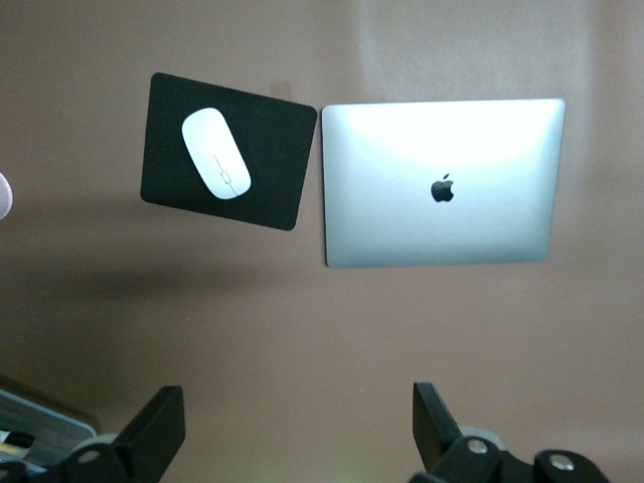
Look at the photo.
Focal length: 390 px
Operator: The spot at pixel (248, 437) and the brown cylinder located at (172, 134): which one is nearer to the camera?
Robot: brown cylinder not found
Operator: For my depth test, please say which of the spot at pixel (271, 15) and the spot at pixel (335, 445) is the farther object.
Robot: spot at pixel (335, 445)
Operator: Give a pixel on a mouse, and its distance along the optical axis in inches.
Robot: (215, 153), 18.6 inches
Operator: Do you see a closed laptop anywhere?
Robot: yep
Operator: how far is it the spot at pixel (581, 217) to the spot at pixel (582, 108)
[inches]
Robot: 5.6
